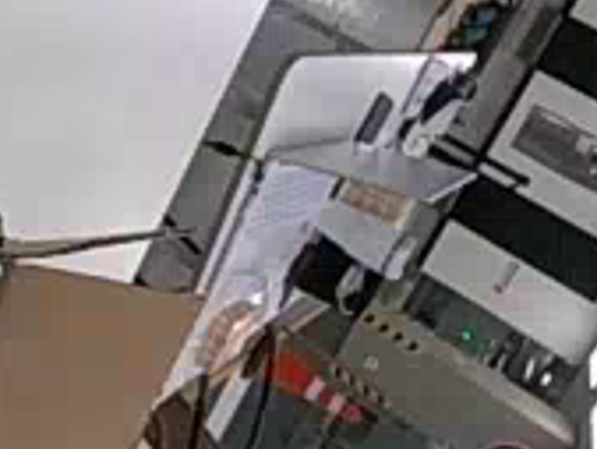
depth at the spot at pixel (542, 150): 1030 cm
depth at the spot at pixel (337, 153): 118 cm
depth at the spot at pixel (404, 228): 149 cm
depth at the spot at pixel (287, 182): 117 cm
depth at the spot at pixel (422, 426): 822 cm
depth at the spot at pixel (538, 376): 1055 cm
